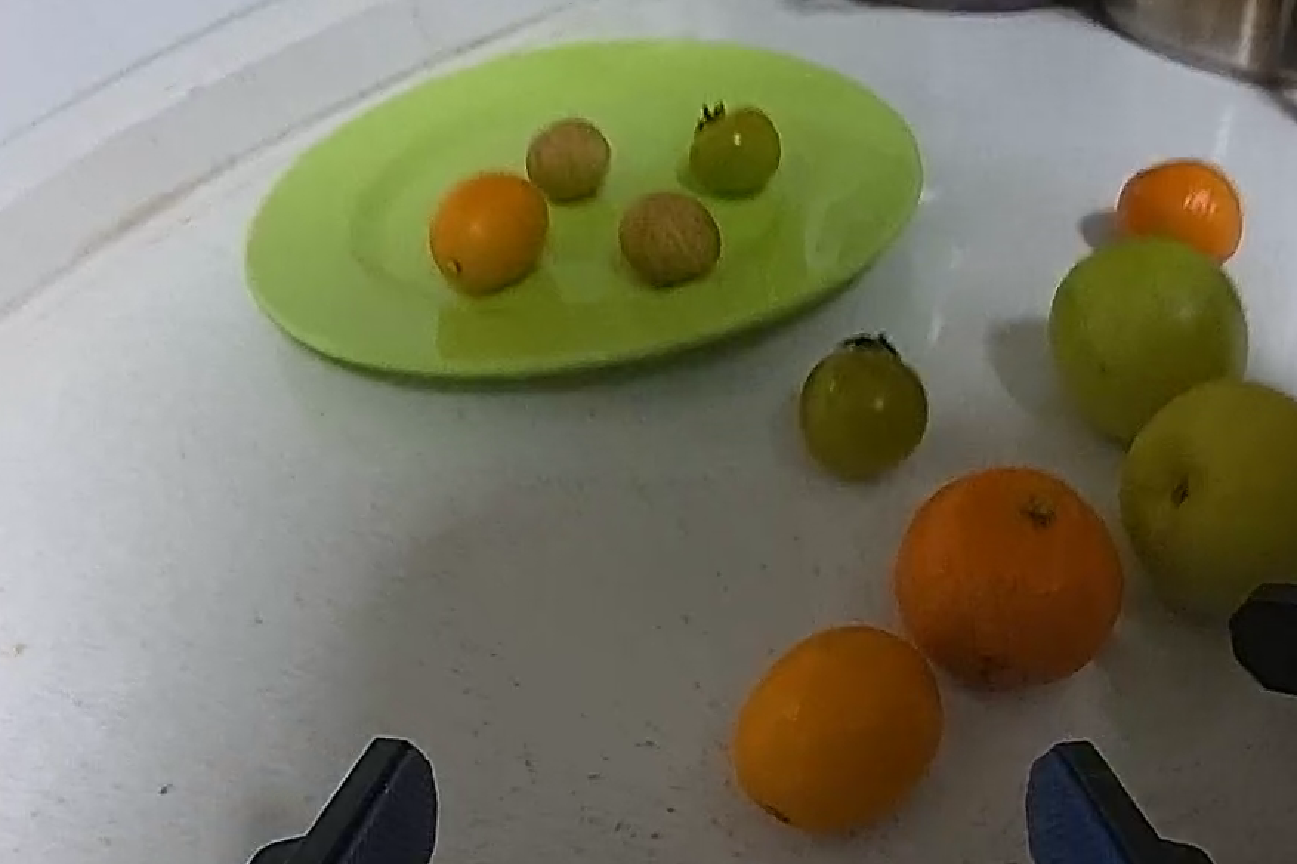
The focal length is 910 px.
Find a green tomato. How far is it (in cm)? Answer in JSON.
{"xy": [737, 148], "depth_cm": 26.7}
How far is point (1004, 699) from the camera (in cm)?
16.6
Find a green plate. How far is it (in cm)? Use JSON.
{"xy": [388, 333], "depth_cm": 22.3}
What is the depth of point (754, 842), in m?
0.150
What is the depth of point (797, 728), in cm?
13.7
